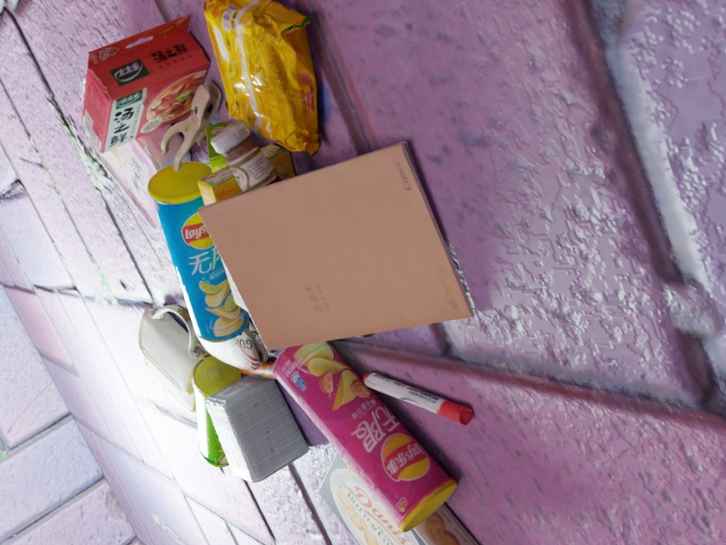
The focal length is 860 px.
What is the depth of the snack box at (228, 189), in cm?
82.0
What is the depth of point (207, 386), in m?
1.230
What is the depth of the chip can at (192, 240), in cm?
97.3
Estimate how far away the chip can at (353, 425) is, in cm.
87.1
